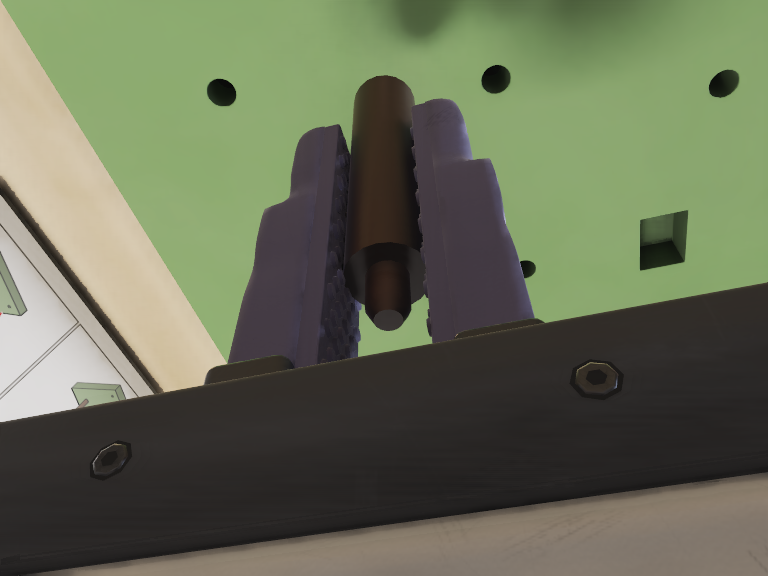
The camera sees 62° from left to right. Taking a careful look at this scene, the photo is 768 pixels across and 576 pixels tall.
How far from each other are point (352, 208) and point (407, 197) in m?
0.011

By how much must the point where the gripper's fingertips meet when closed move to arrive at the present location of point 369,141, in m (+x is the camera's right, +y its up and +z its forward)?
(-0.003, 0.000, -0.012)

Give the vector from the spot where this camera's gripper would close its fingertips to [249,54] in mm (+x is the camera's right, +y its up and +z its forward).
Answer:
(-41, 39, 44)

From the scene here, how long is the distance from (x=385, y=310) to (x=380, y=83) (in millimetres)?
77

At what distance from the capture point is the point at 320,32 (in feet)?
0.622

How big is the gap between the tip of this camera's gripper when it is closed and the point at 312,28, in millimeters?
64

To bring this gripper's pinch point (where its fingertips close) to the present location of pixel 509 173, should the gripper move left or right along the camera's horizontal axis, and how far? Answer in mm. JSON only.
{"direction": "right", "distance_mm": 44}

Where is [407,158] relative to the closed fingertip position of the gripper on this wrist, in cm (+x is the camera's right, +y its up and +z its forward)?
(0.5, -0.5, -1.6)

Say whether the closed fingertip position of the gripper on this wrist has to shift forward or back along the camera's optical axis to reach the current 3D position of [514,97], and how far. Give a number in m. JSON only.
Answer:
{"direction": "forward", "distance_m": 0.055}

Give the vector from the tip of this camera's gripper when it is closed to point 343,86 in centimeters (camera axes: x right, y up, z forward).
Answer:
(-1.3, 3.2, 5.1)

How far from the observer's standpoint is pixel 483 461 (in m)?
0.056

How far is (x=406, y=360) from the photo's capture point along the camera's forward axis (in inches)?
2.65

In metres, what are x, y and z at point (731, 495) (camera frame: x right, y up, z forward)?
(0.026, -0.016, 0.048)

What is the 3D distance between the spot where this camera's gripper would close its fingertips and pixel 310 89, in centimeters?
6.5

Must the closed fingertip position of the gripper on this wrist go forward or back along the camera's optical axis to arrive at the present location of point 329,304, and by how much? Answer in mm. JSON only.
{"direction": "back", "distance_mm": 47}

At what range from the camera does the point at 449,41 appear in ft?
0.630

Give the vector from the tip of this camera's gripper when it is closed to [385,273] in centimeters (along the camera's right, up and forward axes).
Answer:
(0.0, -3.0, -4.0)

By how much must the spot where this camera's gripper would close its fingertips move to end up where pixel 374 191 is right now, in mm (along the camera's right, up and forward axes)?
(-2, -14, -28)

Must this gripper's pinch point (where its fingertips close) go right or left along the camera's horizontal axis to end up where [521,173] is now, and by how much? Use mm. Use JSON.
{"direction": "right", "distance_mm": 48}
